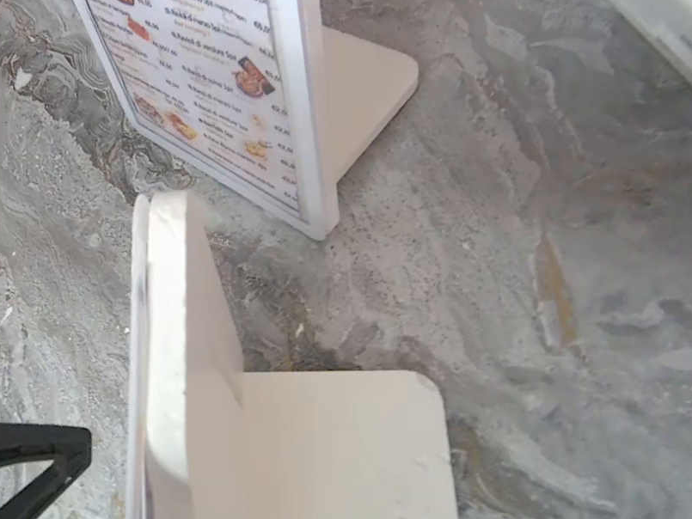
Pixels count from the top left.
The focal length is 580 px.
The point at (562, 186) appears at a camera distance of 326 mm.
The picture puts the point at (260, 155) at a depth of 308 mm.
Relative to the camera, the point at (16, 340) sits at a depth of 370 mm.
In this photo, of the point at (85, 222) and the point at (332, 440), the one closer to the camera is the point at (332, 440).
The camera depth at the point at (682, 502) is 281 mm.
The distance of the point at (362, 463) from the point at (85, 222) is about 238 mm.
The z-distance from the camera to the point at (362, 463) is 301 mm.
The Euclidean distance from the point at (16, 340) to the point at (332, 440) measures 235 mm.
